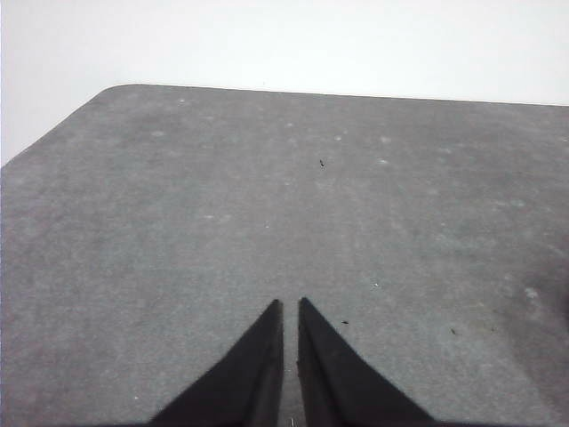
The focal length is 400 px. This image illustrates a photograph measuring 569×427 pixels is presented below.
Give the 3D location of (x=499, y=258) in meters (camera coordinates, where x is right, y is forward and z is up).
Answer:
(0.177, 0.346, -0.038)

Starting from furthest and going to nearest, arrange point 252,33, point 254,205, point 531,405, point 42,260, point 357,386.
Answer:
point 252,33 > point 254,205 > point 42,260 > point 531,405 > point 357,386

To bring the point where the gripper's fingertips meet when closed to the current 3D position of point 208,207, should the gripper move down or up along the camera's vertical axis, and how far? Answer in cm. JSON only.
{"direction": "up", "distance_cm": 3.6}

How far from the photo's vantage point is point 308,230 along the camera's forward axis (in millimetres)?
365

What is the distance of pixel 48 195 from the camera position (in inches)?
15.40

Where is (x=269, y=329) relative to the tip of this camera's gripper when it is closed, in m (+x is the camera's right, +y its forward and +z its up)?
(-0.006, -0.022, 0.001)

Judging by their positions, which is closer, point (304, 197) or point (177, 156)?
point (304, 197)

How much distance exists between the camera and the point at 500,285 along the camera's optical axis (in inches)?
12.46

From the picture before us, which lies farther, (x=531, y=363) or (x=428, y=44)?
(x=428, y=44)

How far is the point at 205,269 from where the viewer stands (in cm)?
31.3

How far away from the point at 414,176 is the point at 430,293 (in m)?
0.199

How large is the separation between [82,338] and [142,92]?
0.513m

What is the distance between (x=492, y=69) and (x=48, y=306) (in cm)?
74.4

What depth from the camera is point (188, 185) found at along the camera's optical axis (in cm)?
42.2

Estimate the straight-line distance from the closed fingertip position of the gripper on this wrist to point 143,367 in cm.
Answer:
15.7

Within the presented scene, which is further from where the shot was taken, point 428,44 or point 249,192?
point 428,44

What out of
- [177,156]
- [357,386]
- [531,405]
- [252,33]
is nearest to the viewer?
[357,386]

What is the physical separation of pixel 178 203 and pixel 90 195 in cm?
8.6

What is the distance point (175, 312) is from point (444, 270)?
8.27 inches

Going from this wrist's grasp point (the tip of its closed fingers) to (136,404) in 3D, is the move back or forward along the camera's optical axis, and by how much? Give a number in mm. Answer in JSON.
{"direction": "forward", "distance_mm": 96}

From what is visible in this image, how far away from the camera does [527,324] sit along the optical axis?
0.283m

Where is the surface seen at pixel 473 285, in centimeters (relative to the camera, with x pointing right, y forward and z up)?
(14.1, 31.5, -5.5)

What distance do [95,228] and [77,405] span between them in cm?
17.1

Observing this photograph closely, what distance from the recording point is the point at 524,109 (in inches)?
27.85

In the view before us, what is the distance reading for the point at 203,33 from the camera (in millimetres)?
664

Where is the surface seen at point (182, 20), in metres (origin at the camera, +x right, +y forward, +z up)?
(-0.174, 0.651, 0.311)

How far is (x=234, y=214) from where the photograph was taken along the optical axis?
38.1 cm
